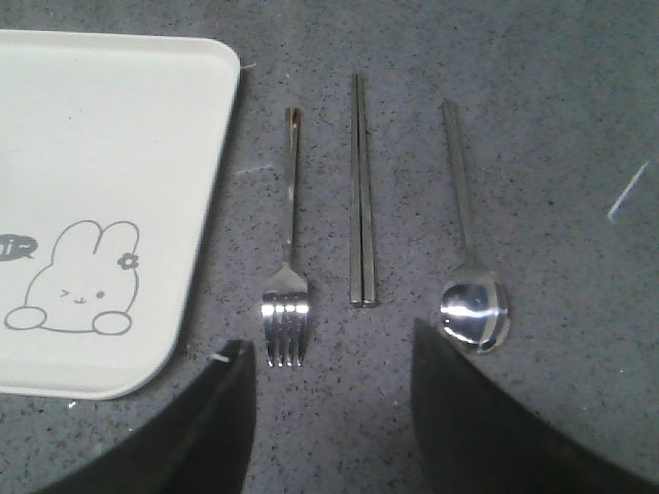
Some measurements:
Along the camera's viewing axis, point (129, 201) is 31.3 centimeters out.
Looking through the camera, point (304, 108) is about 35.9 centimeters away.
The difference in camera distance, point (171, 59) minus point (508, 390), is 13.2 centimeters.
